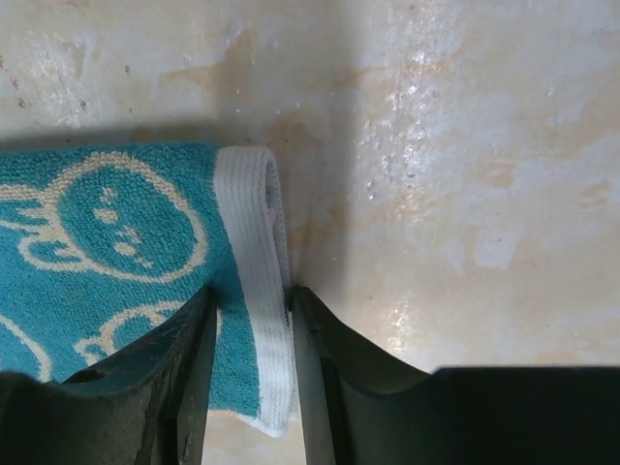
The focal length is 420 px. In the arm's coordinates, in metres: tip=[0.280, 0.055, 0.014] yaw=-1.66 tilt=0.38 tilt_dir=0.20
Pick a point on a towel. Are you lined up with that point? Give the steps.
Towel: pixel (35, 252)
Going straight down, the gripper lands at: (256, 292)
Offset right in the image ~ -0.076 m
Offset up in the image ~ 0.015 m
Image right, in the arm's axes = (cos(yaw), sin(yaw)) = (cos(-1.66), sin(-1.66)) = (-0.089, -0.996)
Image up, in the arm's axes = (-sin(yaw), cos(yaw)) = (0.996, -0.089)
Move = offset right * image right + offset up * image up = -0.076 * (-0.089, -0.996) + 0.015 * (0.996, -0.089) = (0.022, 0.074) m
Goal = tip + move = (0.280, 0.055) + (0.022, 0.074) = (0.302, 0.129) m
Length of the move = sqrt(0.022**2 + 0.074**2) = 0.077 m
Lined up (within 0.02 m)? 0.077 >= 0.02, so no
